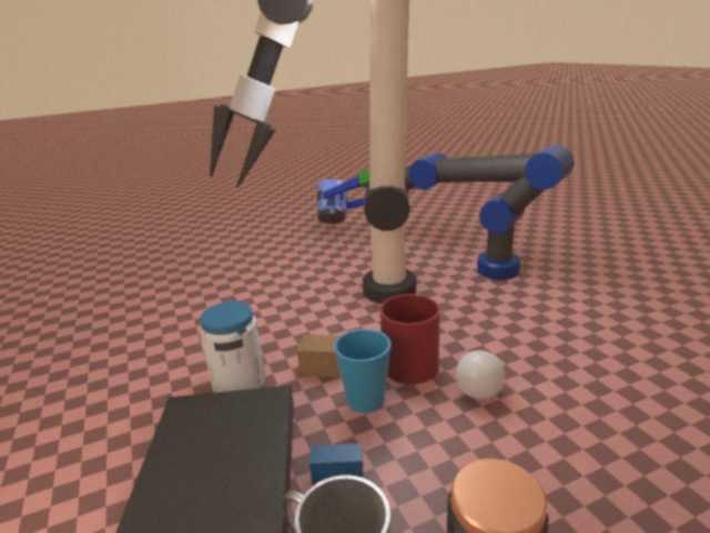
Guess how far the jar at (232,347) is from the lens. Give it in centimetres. 69.9 cm
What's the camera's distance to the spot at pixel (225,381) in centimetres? 72.2 cm
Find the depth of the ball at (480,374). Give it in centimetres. 67.3 cm
